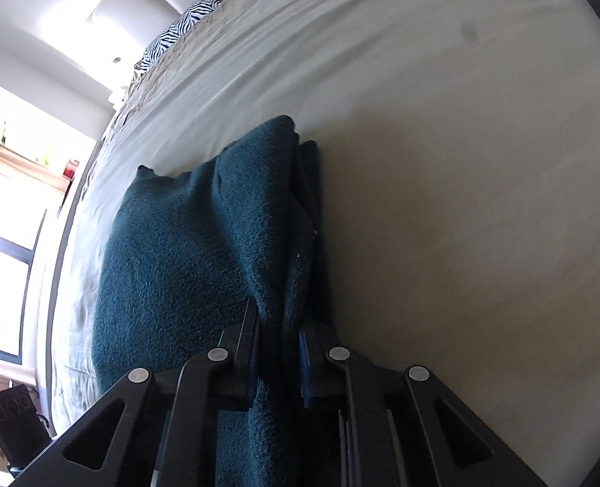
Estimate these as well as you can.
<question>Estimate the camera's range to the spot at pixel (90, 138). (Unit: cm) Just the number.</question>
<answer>144.1</answer>
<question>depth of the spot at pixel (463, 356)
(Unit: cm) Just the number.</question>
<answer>9.2</answer>
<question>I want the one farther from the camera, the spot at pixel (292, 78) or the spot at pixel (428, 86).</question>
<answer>spot at pixel (292, 78)</answer>
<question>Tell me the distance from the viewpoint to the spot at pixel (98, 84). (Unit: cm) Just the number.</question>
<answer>133.0</answer>
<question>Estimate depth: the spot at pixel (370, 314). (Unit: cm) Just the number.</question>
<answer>12.2</answer>
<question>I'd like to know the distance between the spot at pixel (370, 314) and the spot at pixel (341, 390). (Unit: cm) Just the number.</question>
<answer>5.9</answer>
